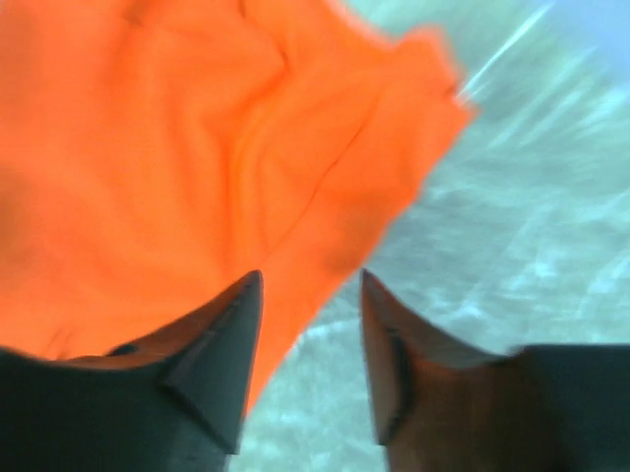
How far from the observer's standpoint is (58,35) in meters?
0.179

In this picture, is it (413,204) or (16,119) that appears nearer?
(16,119)

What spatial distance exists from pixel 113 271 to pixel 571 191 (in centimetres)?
31.7

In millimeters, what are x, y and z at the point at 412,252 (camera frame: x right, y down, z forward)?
(63, 13, 270)

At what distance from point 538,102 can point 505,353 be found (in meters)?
0.196

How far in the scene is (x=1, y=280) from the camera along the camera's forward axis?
0.198 meters

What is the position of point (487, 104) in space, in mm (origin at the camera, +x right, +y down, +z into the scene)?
(110, -86, 257)

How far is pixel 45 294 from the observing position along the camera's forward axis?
201mm

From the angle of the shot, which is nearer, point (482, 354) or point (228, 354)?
point (482, 354)

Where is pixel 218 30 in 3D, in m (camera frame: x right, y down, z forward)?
(-0.052, -0.100, 0.190)

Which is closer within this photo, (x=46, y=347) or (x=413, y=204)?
(x=46, y=347)

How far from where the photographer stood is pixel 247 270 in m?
0.226

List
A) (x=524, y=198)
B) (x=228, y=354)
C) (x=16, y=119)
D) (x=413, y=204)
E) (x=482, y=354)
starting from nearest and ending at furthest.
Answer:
(x=482, y=354), (x=228, y=354), (x=16, y=119), (x=413, y=204), (x=524, y=198)

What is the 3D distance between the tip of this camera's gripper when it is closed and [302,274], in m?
0.089

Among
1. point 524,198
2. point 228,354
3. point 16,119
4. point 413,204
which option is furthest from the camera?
point 524,198

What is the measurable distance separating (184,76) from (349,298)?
0.555 feet

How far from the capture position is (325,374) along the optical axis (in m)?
0.277

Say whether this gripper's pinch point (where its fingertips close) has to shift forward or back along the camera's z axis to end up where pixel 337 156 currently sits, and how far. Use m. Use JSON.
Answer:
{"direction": "forward", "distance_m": 0.071}

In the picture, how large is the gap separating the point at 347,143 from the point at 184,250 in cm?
10.8

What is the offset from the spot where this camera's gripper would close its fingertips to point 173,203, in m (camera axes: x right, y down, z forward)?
(-0.073, -0.035, 0.054)

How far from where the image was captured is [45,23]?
0.177 meters

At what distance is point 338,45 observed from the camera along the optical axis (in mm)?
208

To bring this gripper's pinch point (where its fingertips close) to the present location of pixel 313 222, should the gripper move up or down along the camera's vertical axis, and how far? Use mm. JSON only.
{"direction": "up", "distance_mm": 25}

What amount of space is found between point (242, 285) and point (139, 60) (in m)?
0.136

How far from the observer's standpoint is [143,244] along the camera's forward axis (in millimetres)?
204

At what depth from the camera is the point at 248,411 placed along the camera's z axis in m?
0.262

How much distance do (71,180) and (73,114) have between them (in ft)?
0.106
